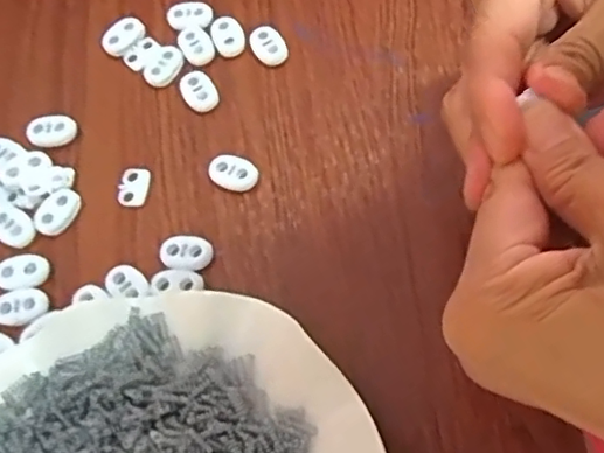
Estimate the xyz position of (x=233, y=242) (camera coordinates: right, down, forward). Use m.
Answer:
(-0.029, 0.007, 0.308)

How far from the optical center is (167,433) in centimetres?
26.1

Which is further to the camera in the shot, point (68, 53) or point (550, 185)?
point (68, 53)

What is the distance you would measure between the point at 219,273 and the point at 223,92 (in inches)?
3.73

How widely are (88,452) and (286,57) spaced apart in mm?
196

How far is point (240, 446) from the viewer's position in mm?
259

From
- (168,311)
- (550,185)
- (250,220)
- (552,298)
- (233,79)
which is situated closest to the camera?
(552,298)

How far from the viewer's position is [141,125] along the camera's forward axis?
0.34 m

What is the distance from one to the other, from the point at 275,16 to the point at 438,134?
0.11 m

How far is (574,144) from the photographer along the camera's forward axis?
0.18 meters

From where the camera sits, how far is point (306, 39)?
1.126 ft

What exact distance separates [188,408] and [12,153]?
0.16 metres

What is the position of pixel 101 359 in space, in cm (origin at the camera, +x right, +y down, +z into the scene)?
(-7.6, 5.2, 27.7)

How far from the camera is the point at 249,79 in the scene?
0.34 meters

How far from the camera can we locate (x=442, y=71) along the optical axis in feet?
1.05

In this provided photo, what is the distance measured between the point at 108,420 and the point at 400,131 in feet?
0.57

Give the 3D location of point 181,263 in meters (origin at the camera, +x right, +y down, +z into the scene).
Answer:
(-0.051, 0.016, 0.304)

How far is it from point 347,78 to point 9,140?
0.16 m

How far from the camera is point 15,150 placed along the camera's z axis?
0.34 meters

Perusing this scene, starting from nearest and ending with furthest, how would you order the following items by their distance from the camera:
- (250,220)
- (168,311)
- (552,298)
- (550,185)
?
(552,298) < (550,185) < (168,311) < (250,220)

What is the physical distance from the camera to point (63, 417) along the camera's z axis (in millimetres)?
271

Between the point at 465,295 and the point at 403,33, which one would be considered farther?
the point at 403,33

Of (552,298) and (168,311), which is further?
(168,311)
